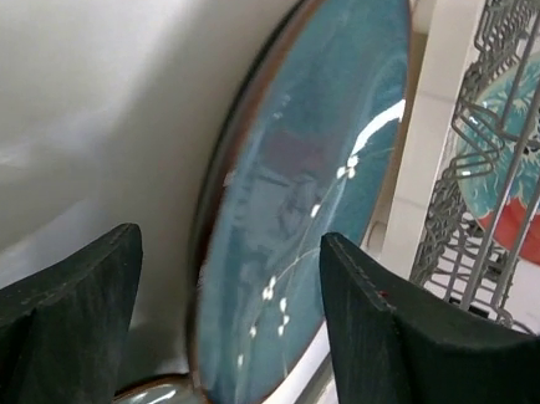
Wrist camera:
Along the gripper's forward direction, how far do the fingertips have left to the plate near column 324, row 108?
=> 10.1 centimetres
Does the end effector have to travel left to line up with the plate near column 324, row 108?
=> Nope
